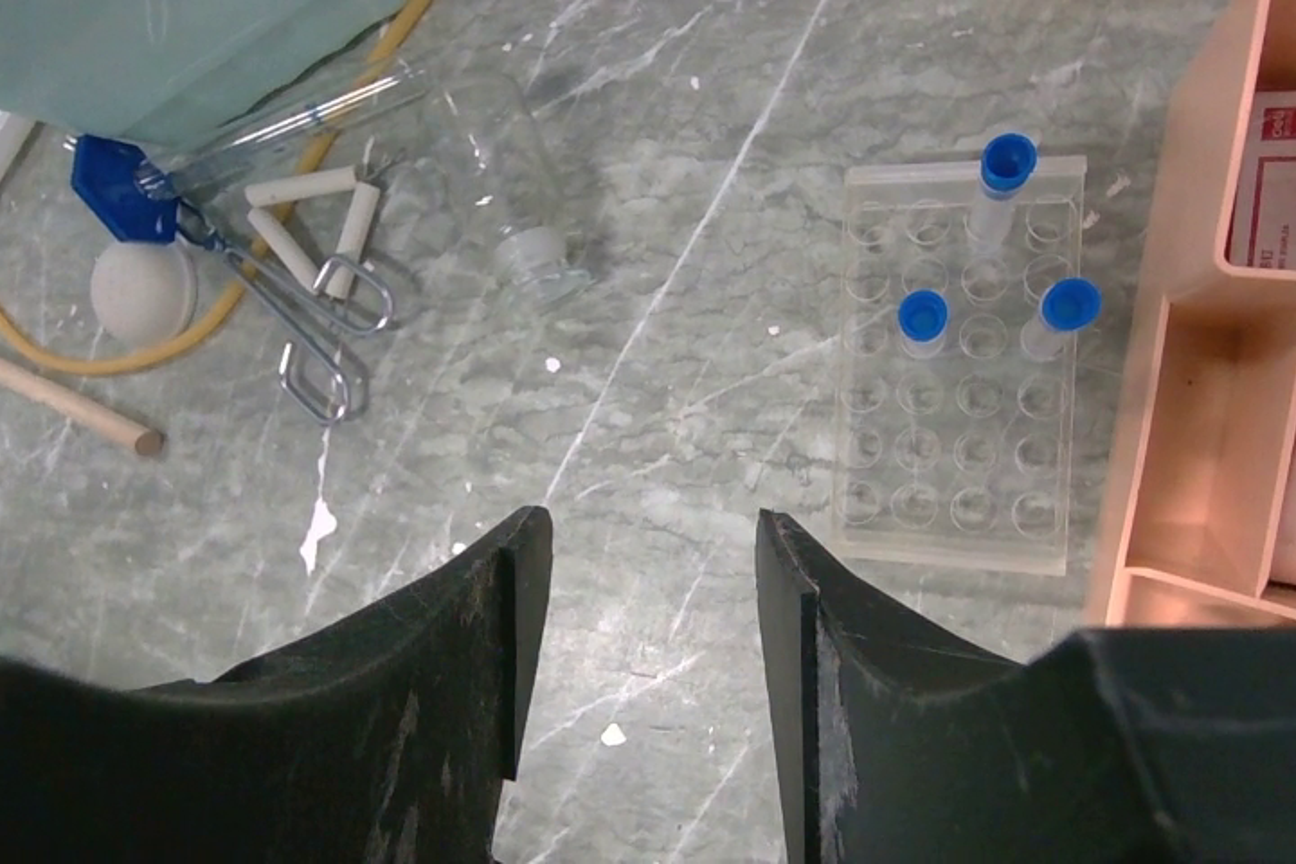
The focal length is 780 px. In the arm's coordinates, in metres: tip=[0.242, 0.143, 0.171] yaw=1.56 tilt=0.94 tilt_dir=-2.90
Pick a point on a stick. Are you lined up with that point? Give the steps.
Stick: pixel (60, 402)
Going straight down, the gripper lands at: (808, 488)
Offset right in the image ≈ -0.408 m
Offset up in the image ≈ 0.040 m
Image right, in the arm's axes = (cos(yaw), sin(yaw)) = (cos(1.56), sin(1.56)) = (0.011, 1.000)
Image up, in the arm's axes = (-sin(yaw), cos(yaw)) = (-1.000, 0.011)
Move = offset right * image right + offset up * image up = -0.408 * (0.011, 1.000) + 0.040 * (-1.000, 0.011) = (-0.044, -0.408) m
Target = tip + move = (0.242, 0.143) + (-0.044, -0.408) = (0.198, -0.265) m
Distance to move = sqrt((-0.044)^2 + (-0.408)^2) = 0.410 m
Lined up (within 0.02 m)? 0.410 >= 0.02, so no
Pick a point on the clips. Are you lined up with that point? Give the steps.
Clips: pixel (234, 256)
Going straight down, the gripper lands at: (808, 488)
Offset right in the image ≈ -0.291 m
Offset up in the image ≈ 0.112 m
Image right, in the arm's axes = (cos(yaw), sin(yaw)) = (cos(1.56), sin(1.56)) = (0.011, 1.000)
Image up, in the arm's axes = (-sin(yaw), cos(yaw)) = (-1.000, 0.011)
Move = offset right * image right + offset up * image up = -0.291 * (0.011, 1.000) + 0.112 * (-1.000, 0.011) = (-0.115, -0.290) m
Target = tip + move = (0.242, 0.143) + (-0.115, -0.290) = (0.127, -0.147) m
Distance to move = sqrt((-0.115)^2 + (-0.290)^2) = 0.312 m
Lined up (within 0.02 m)? 0.312 >= 0.02, so no
